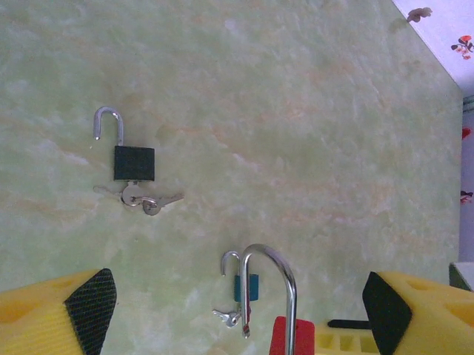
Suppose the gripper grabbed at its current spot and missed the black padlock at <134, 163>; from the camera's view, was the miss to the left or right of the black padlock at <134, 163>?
Right
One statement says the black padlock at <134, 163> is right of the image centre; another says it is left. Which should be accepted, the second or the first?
The second
